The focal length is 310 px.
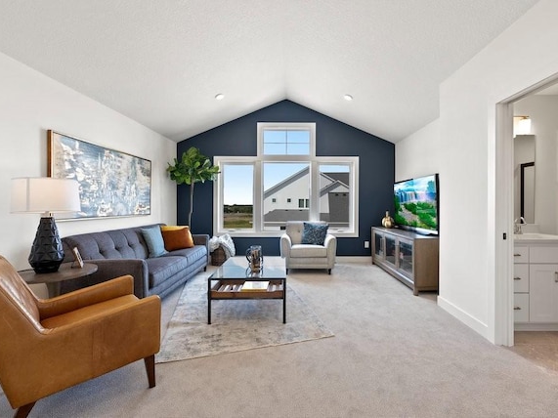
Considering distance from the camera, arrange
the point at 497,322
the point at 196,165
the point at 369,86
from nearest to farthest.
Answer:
the point at 497,322 → the point at 369,86 → the point at 196,165

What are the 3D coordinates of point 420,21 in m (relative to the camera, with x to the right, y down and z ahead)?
(1.24, -1.64, 2.71)

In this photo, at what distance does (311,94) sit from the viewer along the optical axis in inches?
208

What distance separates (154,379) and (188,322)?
1001 mm

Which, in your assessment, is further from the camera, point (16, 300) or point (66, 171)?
point (66, 171)

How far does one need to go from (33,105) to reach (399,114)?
445cm

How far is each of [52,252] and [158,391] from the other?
1.33 meters

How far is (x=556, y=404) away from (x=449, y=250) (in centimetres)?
171

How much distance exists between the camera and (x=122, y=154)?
4301 millimetres

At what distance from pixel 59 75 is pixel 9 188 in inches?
46.5

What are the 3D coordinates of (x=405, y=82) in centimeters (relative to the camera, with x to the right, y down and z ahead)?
(155, -155, 379)

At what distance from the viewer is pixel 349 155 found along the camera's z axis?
19.9 feet

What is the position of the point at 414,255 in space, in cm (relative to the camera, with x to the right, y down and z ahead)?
(172, 59, 391)

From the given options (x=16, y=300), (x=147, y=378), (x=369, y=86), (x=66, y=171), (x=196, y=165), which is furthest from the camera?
(x=196, y=165)

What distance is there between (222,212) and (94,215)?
8.93 ft

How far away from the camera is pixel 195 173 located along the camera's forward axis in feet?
18.5

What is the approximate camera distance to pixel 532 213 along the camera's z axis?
3.31 metres

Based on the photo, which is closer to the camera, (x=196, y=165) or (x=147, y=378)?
(x=147, y=378)

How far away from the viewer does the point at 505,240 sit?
247cm

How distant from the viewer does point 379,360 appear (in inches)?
86.8

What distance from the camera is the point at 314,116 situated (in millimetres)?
6101

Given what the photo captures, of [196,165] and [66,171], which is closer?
[66,171]

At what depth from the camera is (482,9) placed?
7.58ft
